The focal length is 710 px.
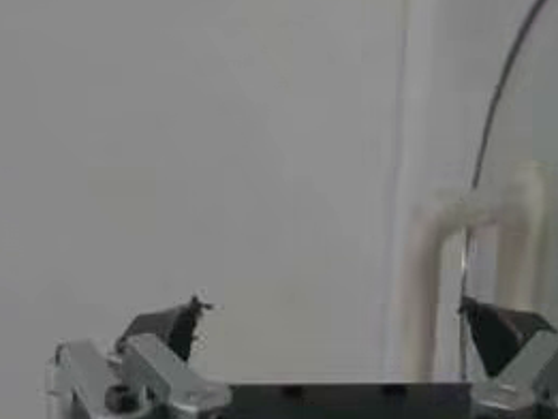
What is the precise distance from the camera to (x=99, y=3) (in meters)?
0.654

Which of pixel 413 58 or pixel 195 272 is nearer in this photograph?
pixel 413 58

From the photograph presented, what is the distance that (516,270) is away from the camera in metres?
0.335

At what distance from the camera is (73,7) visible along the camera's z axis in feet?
2.139

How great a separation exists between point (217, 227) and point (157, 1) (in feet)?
0.733

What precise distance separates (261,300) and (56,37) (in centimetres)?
31.7

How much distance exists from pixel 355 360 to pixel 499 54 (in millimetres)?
399

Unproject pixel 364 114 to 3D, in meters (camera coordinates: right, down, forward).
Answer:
(0.084, -0.093, 0.680)

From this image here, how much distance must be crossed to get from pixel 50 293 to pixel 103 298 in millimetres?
50

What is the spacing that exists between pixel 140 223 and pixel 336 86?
230 millimetres

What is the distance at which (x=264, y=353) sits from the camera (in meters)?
0.703

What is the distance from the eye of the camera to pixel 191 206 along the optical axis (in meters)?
0.680

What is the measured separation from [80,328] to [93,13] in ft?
0.979

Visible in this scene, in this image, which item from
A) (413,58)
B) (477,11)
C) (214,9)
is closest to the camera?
(477,11)

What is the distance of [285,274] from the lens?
2.279 feet

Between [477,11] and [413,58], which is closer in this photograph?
[477,11]

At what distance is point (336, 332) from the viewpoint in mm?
708

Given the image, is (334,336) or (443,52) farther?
(334,336)

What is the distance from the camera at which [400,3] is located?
2.090ft

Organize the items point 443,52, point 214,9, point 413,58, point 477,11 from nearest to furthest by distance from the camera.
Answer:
point 477,11, point 443,52, point 413,58, point 214,9

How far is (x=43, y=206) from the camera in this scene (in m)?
0.669

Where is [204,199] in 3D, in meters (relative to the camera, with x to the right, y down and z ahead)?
(-0.071, -0.010, 0.680)

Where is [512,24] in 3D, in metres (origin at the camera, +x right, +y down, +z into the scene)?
(0.126, -0.100, 0.370)
